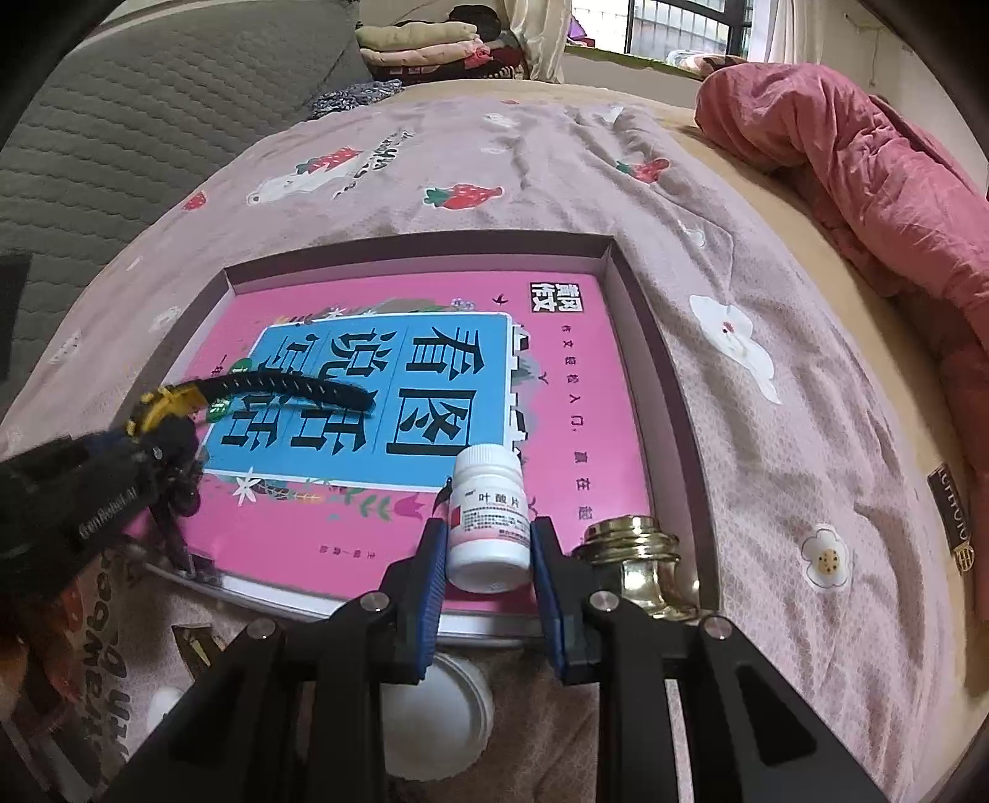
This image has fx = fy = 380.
**Question:** I'm about to grab the white pill bottle. How wide is it, in millimeters? Format: JSON
**Answer:** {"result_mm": 25}

**Question:** I need to know which is nearer the camera, the shallow box or the white pill bottle. Format: JSON
**Answer:** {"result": "white pill bottle"}

**Question:** Tell me the distance from the camera to the white round lid. Give it in millimeters. Format: JSON
**Answer:** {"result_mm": 101}

